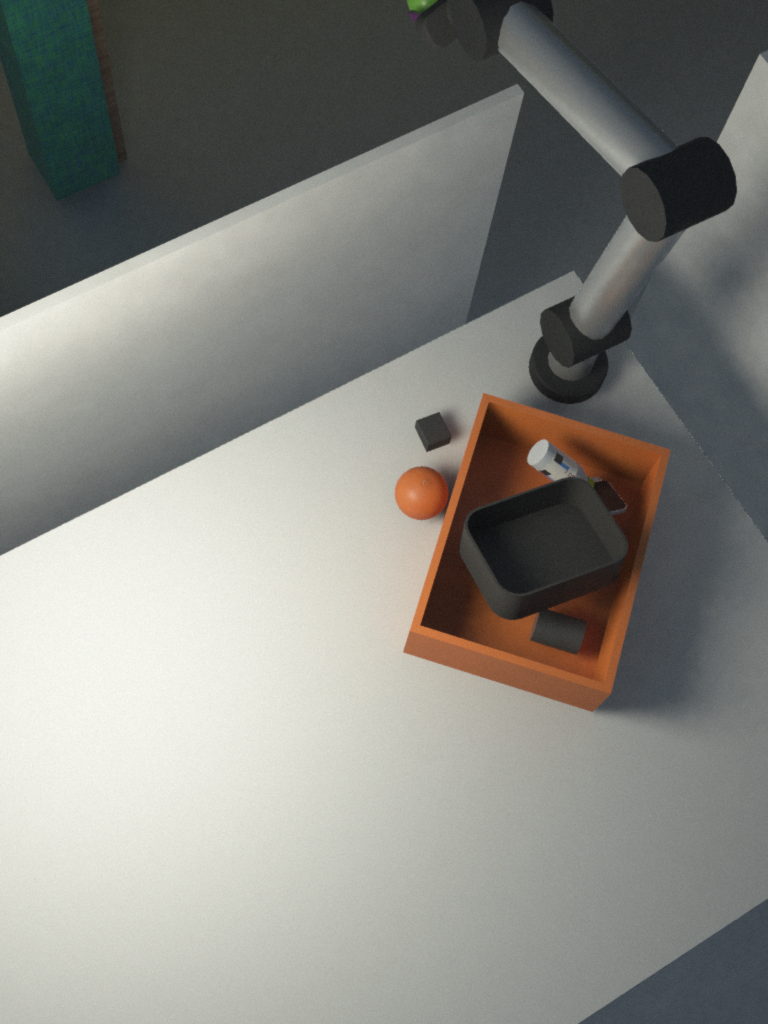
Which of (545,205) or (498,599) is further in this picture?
(545,205)

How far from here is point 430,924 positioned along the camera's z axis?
1890mm

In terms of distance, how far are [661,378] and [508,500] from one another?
880mm

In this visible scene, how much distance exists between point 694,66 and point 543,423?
6.435 ft

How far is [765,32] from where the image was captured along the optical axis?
366.5 centimetres

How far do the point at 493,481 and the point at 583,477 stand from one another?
15.7 cm

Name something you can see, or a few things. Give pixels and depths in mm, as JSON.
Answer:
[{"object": "bin", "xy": [542, 547], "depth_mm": 2001}, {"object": "cylinder", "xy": [558, 631], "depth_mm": 2000}]

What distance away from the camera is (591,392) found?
85.67 inches

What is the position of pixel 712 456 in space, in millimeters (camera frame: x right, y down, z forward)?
(660, -111, 2685)

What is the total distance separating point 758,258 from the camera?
2224 mm

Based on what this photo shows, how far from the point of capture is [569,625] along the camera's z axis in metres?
2.00

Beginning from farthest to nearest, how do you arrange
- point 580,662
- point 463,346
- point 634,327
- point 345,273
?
1. point 634,327
2. point 345,273
3. point 463,346
4. point 580,662

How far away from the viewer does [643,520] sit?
201.9 cm

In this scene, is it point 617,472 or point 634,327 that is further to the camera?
point 634,327

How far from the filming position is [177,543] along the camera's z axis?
81.40 inches

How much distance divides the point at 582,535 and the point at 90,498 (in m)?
1.07

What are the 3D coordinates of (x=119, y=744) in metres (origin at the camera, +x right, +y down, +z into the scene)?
(-0.386, 0.339, 1.951)

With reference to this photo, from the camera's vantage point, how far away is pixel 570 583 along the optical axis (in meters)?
1.91
